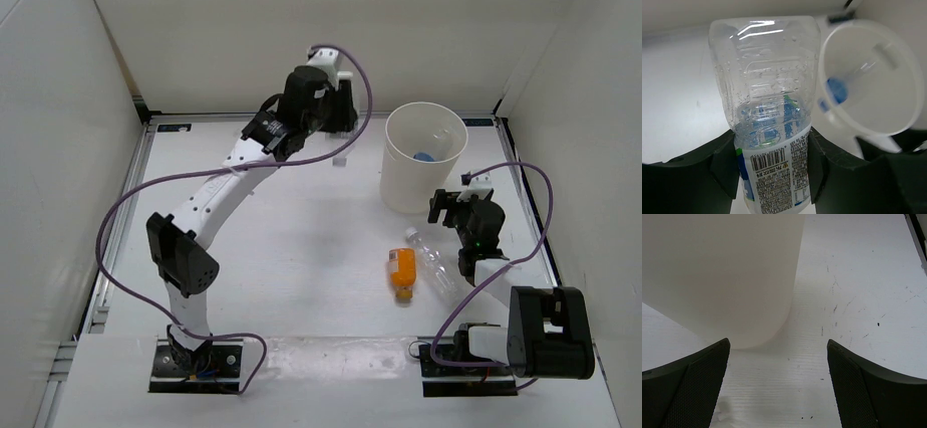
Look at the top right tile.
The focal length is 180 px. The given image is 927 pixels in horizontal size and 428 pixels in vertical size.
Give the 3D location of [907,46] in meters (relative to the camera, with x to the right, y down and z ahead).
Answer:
(0.418, -0.207, 0.571)

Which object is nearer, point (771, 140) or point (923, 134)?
point (771, 140)

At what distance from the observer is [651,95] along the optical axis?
411 mm

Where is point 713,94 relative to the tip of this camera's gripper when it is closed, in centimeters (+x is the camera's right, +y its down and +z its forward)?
(-16.8, -5.4, 30.0)

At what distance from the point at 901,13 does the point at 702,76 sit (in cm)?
64.1

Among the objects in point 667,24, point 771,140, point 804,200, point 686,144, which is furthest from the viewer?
point 667,24

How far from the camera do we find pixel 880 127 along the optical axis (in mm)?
309

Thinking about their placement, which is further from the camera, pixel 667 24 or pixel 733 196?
pixel 667 24

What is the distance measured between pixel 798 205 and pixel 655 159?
1.260ft

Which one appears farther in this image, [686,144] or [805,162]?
[686,144]

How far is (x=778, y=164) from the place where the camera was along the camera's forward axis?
0.114 meters

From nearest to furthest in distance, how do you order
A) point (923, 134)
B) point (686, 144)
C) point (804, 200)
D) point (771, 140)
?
point (771, 140), point (804, 200), point (923, 134), point (686, 144)

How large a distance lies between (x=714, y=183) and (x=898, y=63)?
0.364 meters

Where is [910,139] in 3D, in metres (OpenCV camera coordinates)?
(0.283, 0.069, 0.377)

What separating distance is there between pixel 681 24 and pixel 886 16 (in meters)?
0.649

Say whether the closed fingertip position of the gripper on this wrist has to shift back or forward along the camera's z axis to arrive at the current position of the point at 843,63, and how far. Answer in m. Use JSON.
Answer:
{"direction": "forward", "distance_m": 0.225}

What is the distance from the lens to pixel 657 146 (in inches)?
15.23

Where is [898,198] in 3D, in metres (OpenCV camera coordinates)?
(0.023, 0.018, 0.034)

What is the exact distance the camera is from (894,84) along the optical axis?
333 millimetres

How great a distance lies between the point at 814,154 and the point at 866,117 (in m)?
0.310

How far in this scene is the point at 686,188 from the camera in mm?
59

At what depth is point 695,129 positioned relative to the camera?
416 mm

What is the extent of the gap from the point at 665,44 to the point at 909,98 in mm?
568

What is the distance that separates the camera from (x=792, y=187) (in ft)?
0.405

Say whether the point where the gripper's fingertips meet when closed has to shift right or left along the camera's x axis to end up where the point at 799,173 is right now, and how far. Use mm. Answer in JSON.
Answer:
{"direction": "right", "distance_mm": 19}

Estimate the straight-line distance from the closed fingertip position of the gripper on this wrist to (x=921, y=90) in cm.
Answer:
29.2

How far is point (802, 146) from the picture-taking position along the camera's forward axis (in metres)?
0.119
